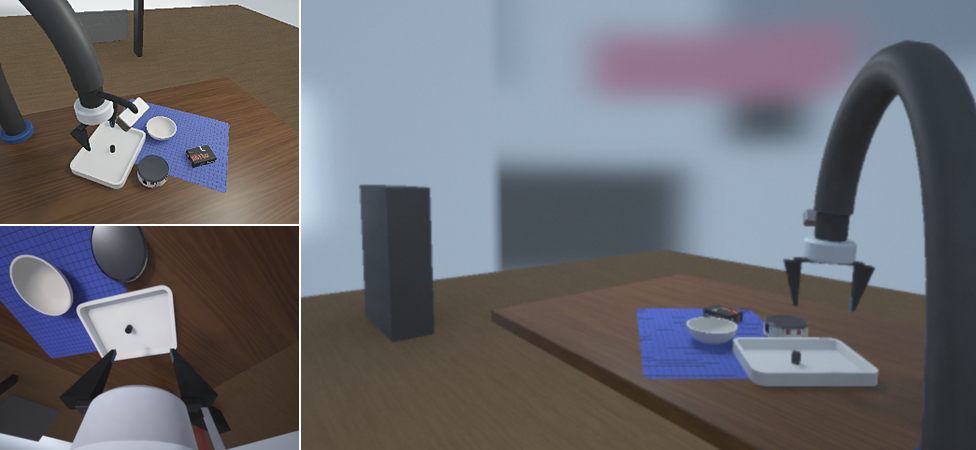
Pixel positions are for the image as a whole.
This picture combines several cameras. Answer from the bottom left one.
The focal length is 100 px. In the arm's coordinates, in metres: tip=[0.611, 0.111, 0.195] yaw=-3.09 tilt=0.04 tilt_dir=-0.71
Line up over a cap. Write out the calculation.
Cap: pixel (129, 329)
Going straight down, the gripper lands at: (146, 326)
Error right in the picture ≈ -0.038 m
Error up in the picture ≈ 0.002 m
Picture right, in the arm's axes = (cos(yaw), sin(yaw)) = (cos(-3.09), sin(-3.09)) = (-0.999, -0.052)
Picture up, in the arm's axes = (-sin(yaw), cos(yaw)) = (0.052, -0.999)
Move = error right × picture right + error up × picture up = -0.038 × (-0.999, -0.052) + 0.002 × (0.052, -0.999) = (0.038, 0.000) m
New position = tip + move = (0.611, 0.111) + (0.038, 0.000) = (0.649, 0.111) m
Length of the move = √(0.038² + 0.000²) = 0.038 m
Lined up before the move (within 0.02 m)? 0.038 ≥ 0.02, so no
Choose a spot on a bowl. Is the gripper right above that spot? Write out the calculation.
Bowl: pixel (41, 285)
Going straight down, the gripper lands at: (146, 326)
Error right in the picture ≈ -0.210 m
Error up in the picture ≈ 0.090 m
Picture right, in the arm's axes = (cos(yaw), sin(yaw)) = (cos(-3.09), sin(-3.09)) = (-0.999, -0.052)
Picture up, in the arm's axes = (-sin(yaw), cos(yaw)) = (0.052, -0.999)
Move = error right × picture right + error up × picture up = -0.210 × (-0.999, -0.052) + 0.090 × (0.052, -0.999) = (0.214, -0.079) m
New position = tip + move = (0.611, 0.111) + (0.214, -0.079) = (0.825, 0.032) m
Length of the move = √(0.214² + (-0.079)²) = 0.228 m
Lined up (within 0.02 m)? 0.228 ≥ 0.02, so no
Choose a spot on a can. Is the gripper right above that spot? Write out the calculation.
Can: pixel (119, 251)
Going straight down, the gripper lands at: (146, 326)
Error right in the picture ≈ -0.035 m
Error up in the picture ≈ 0.136 m
Picture right, in the arm's axes = (cos(yaw), sin(yaw)) = (cos(-3.09), sin(-3.09)) = (-0.999, -0.052)
Picture up, in the arm's axes = (-sin(yaw), cos(yaw)) = (0.052, -0.999)
Move = error right × picture right + error up × picture up = -0.035 × (-0.999, -0.052) + 0.136 × (0.052, -0.999) = (0.042, -0.134) m
New position = tip + move = (0.611, 0.111) + (0.042, -0.134) = (0.653, -0.023) m
Length of the move = √(0.042² + (-0.134)²) = 0.140 m
Lined up (within 0.02 m)? 0.140 ≥ 0.02, so no
